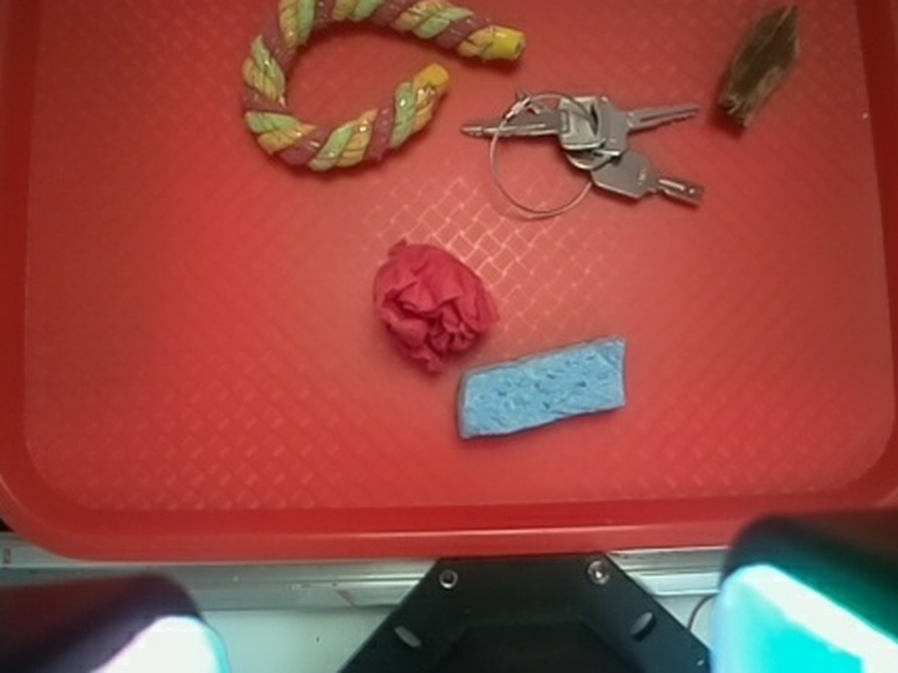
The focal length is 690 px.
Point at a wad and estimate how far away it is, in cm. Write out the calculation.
Location: (433, 303)
Opposite edges: (386, 261), (474, 349)
Span in the image = √((474 − 386)² + (349 − 261)²) = 124 px
Actual span ≈ 4.7 cm
Depth = focal length × actual span / span in the image = 690 × 4.7 / 124 = 26.2 cm
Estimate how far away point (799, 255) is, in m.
0.295
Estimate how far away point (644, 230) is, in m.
0.294
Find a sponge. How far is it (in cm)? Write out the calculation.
Location: (545, 386)
Opposite edges: (457, 410), (624, 370)
Span in the image = √((624 − 457)² + (410 − 370)²) = 172 px
Actual span ≈ 6.8 cm
Depth = focal length × actual span / span in the image = 690 × 6.8 / 172 = 27.3 cm
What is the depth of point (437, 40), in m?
0.292
